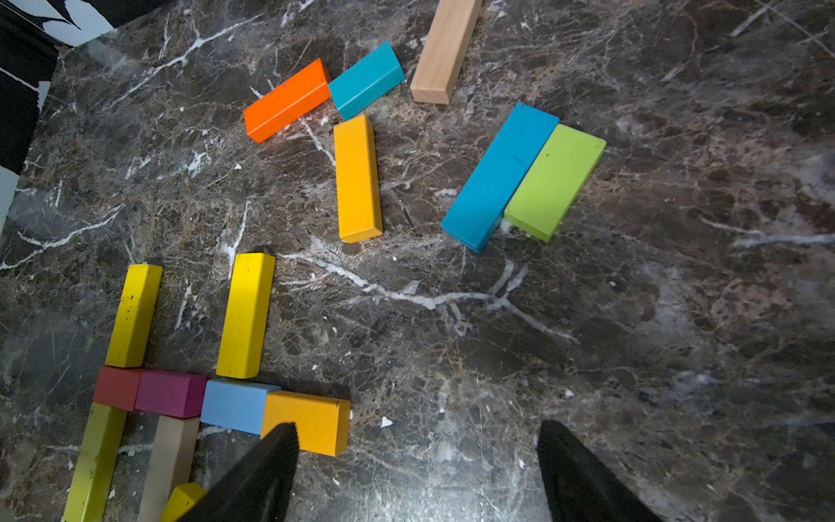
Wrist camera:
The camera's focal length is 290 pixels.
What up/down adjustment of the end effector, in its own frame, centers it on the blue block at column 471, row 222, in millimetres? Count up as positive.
+29
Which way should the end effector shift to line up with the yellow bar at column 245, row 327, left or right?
left
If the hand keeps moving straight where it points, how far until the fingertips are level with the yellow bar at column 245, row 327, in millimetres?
120
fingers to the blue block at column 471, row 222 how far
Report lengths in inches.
4.9
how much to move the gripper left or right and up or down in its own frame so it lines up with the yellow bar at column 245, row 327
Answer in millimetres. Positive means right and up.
[-131, -51]
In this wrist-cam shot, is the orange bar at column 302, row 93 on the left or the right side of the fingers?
left
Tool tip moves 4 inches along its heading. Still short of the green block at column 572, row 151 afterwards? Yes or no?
yes
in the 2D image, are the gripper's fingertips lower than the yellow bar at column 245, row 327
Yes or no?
yes
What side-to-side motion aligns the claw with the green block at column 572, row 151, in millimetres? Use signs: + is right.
+93
